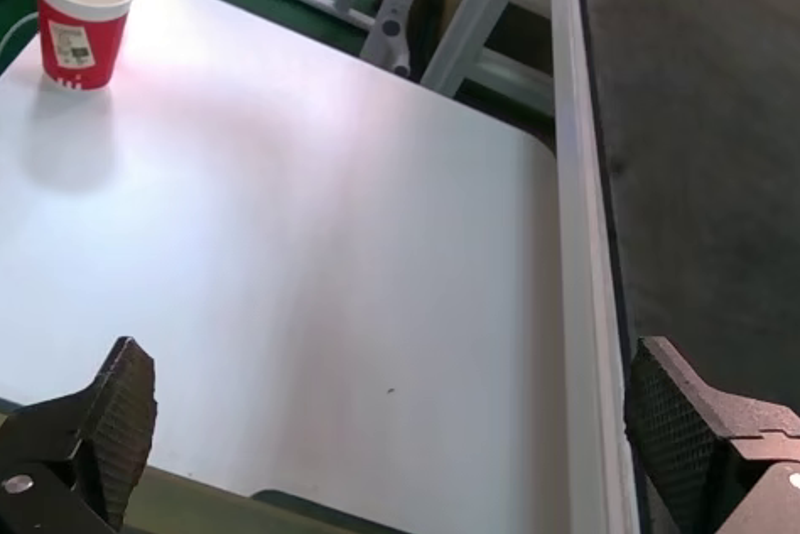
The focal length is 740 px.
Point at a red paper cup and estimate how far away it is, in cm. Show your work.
Pixel: (81, 4)
Endpoints: (37, 16), (127, 16)
Size in the image = 127 − 37 = 90 px
Physical size ≈ 7.7 cm
Depth = focal length × physical size / size in the image = 740 × 7.7 / 90 = 63.3 cm
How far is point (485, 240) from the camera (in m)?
0.763
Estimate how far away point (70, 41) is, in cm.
64.9
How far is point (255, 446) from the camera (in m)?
0.541
